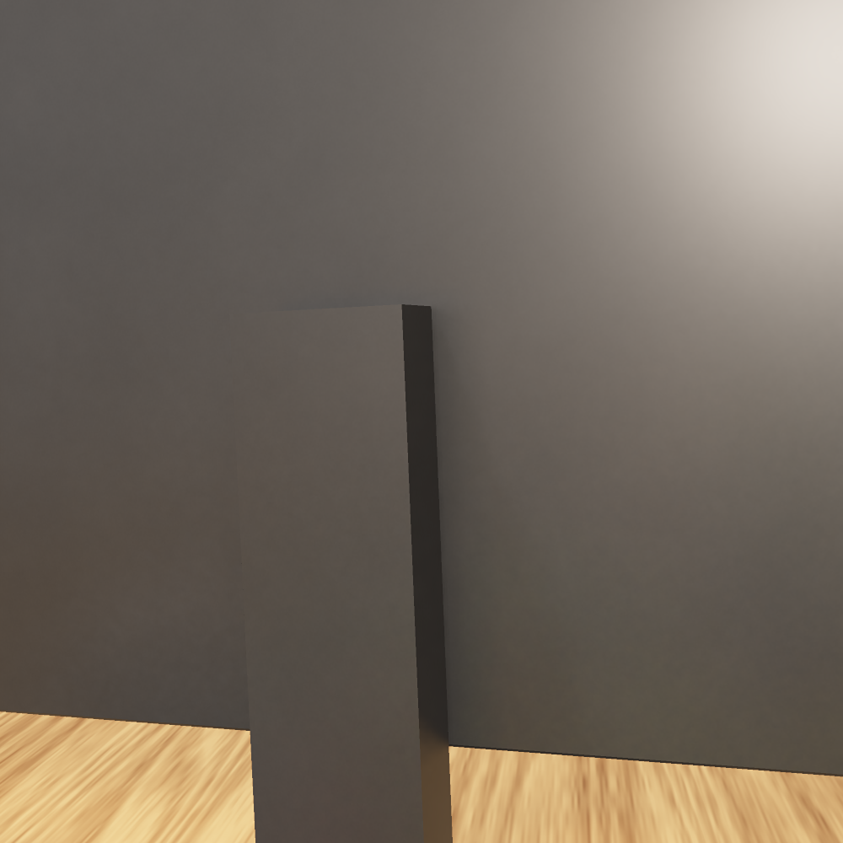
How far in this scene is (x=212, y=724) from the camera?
1.328ft

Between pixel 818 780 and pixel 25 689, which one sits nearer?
pixel 25 689

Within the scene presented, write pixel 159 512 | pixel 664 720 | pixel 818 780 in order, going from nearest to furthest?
1. pixel 664 720
2. pixel 159 512
3. pixel 818 780

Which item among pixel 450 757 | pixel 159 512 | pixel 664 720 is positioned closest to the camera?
pixel 664 720

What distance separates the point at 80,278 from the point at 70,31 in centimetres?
8.2

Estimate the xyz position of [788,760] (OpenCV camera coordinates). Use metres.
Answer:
(0.103, 0.095, 0.341)

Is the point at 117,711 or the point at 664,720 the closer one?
the point at 664,720

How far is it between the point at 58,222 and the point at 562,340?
0.588 feet

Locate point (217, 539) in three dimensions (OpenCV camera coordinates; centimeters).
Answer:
(-6.7, 3.9, 39.9)

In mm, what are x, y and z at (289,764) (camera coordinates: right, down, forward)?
(-40, 103, 366)

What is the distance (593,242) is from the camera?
350 mm

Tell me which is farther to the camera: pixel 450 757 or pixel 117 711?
pixel 450 757

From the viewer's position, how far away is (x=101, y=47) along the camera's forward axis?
15.83 inches

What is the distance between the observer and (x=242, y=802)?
73.5 centimetres

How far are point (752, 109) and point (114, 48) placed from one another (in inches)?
8.13

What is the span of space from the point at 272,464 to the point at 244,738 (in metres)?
0.547

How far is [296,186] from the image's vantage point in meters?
0.381

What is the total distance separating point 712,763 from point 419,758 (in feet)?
0.276

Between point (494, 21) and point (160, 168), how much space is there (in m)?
0.119

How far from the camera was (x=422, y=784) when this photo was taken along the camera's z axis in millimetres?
352

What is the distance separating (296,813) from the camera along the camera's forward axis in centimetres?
36.6

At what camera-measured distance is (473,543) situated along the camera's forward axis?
0.369 meters

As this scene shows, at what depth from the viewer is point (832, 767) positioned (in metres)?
0.337
